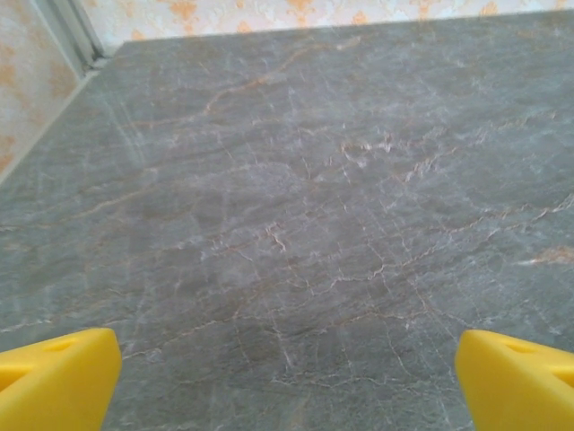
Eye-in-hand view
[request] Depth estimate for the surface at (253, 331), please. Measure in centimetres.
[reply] 17.9cm
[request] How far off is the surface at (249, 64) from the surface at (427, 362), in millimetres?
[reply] 320mm
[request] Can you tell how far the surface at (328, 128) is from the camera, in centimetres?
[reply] 27.9cm
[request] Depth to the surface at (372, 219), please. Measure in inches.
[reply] 8.5in
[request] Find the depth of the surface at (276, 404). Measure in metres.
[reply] 0.156m
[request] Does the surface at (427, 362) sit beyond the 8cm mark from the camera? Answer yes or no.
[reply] yes
